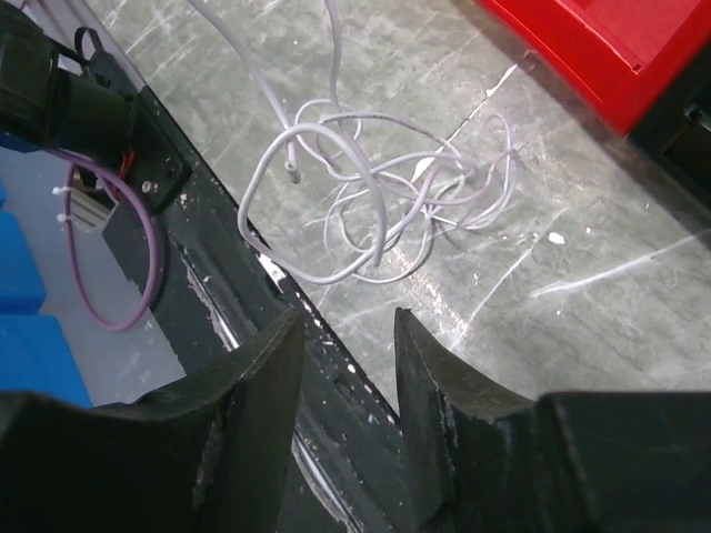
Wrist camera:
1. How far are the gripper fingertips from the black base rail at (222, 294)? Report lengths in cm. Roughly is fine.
21 cm
